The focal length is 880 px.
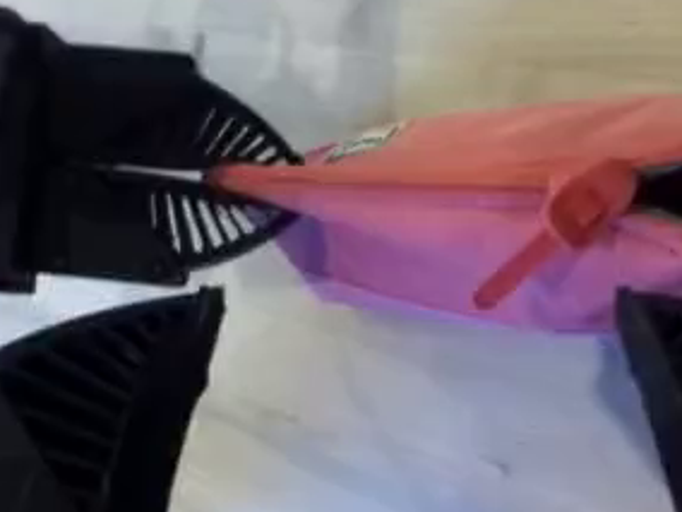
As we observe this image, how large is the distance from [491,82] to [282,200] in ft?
0.373

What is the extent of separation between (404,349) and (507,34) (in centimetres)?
14.8

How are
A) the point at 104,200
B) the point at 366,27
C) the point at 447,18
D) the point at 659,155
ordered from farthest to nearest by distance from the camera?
1. the point at 366,27
2. the point at 447,18
3. the point at 104,200
4. the point at 659,155

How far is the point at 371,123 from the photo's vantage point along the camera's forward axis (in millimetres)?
420

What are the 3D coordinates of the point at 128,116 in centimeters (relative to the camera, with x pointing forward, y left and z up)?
(33.3, 7.9, 5.2)

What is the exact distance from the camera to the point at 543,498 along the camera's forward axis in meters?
0.356

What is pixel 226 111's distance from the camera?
343 mm

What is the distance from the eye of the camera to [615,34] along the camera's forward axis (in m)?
0.344

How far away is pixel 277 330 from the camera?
0.455m

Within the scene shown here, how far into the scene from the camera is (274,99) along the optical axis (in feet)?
1.515

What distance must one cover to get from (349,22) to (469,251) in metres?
0.185

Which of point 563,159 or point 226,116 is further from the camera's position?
point 226,116

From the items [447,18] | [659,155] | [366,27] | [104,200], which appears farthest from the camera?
[366,27]

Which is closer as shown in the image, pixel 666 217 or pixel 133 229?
pixel 666 217

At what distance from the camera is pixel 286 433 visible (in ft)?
1.467

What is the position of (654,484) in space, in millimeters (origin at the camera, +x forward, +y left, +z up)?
(327, -119, -87)

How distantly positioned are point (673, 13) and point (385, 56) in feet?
0.455

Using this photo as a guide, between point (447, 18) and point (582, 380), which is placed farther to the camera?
point (447, 18)

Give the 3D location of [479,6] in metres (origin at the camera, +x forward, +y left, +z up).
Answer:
(0.385, -0.062, 0.111)

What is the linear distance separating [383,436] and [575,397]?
0.099 meters

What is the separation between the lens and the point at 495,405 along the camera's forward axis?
37.2cm

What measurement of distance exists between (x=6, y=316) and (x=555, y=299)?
0.438 meters

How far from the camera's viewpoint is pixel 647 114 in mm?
265
